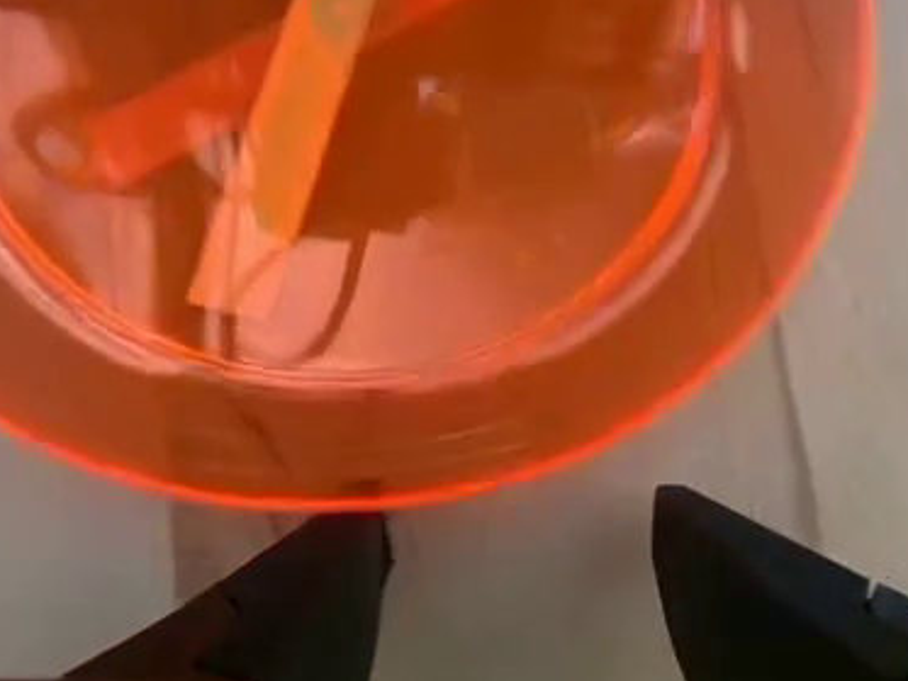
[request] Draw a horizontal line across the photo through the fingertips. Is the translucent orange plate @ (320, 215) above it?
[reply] yes
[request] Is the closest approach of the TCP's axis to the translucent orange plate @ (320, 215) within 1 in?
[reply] no
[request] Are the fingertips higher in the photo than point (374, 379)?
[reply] no
